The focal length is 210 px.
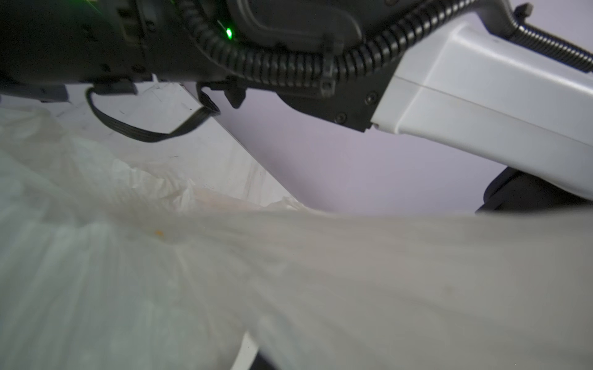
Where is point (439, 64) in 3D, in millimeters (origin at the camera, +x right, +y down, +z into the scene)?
(68, -51, 96)

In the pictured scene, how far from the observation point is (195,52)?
0.103 metres

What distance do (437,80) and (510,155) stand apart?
0.063 meters

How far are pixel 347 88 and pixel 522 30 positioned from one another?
0.088 metres

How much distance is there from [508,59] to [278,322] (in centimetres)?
14.3

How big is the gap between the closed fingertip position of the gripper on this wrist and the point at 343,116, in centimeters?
9.0

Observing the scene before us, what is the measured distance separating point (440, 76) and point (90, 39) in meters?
0.157

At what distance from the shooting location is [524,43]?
103 millimetres

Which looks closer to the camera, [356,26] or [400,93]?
[356,26]

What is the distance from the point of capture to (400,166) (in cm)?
54.0

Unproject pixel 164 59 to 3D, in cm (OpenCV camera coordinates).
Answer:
(-6.2, -5.7, 10.2)

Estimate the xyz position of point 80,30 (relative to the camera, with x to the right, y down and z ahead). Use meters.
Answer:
(-0.087, -0.059, 0.086)

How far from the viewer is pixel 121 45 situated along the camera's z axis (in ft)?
0.305

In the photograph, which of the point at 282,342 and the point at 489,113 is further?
the point at 489,113

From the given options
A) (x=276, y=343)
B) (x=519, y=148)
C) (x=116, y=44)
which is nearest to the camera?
(x=276, y=343)

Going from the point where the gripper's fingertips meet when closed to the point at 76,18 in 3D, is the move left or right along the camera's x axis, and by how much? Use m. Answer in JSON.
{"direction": "left", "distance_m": 0.086}

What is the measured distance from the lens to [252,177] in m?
0.553

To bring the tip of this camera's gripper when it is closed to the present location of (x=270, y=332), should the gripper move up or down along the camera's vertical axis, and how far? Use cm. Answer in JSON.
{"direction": "down", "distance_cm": 11.3}

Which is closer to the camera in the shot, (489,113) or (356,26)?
(356,26)

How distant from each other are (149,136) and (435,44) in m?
0.160

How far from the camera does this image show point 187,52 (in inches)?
4.03

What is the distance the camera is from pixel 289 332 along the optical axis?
0.227 ft

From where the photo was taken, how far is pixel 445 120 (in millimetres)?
109

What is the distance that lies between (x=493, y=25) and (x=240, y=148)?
55.5cm

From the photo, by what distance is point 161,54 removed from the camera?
10.0 centimetres

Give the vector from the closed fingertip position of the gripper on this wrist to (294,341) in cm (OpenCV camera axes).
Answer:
(0.2, -0.4, -2.9)

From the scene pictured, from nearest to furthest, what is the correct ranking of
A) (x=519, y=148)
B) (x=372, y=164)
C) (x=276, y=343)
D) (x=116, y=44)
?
(x=276, y=343) → (x=116, y=44) → (x=519, y=148) → (x=372, y=164)
